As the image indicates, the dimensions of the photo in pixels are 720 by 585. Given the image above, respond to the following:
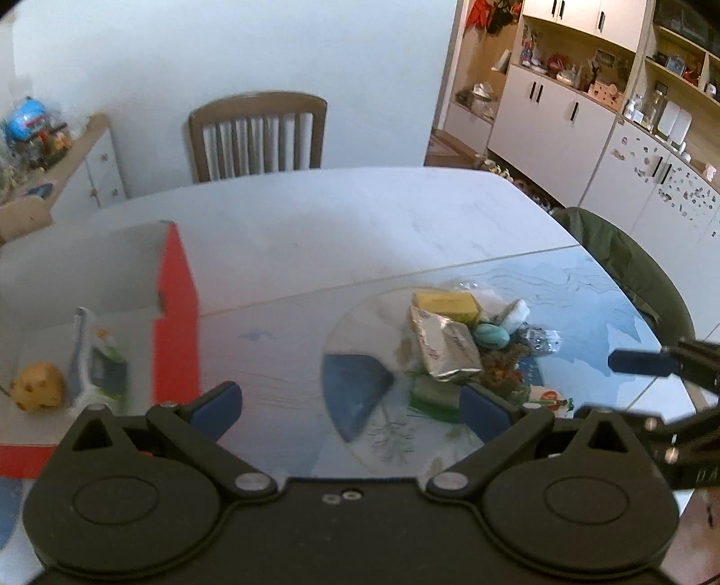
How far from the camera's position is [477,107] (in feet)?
7.791

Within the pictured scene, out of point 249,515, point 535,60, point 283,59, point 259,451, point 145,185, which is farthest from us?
point 535,60

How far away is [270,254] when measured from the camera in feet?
1.390

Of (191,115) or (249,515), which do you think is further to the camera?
(191,115)

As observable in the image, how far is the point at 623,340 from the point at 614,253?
29.0 cm

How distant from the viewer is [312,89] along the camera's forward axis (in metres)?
1.019

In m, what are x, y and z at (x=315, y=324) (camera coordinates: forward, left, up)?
(0.356, 0.041, -0.019)

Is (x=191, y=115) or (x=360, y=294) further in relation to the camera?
(x=191, y=115)

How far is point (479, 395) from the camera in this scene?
0.399 feet

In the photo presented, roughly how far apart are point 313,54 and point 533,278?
1031mm

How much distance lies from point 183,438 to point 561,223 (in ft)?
2.616

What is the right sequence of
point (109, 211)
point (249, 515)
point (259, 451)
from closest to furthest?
point (249, 515) → point (259, 451) → point (109, 211)

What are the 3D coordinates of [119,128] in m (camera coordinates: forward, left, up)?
(0.815, 0.800, 0.608)

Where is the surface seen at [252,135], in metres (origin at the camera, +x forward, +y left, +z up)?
(0.984, 0.340, 0.573)

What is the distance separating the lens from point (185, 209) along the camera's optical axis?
47.2cm

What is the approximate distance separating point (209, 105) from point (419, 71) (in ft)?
2.668

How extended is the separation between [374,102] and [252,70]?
490 millimetres

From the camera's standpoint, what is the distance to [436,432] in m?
0.288

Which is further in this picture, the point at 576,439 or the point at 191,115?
the point at 191,115

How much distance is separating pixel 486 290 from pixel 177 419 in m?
0.396

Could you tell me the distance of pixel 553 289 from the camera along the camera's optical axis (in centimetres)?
44.3

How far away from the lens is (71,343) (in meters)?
0.289

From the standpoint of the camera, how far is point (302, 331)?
348 mm
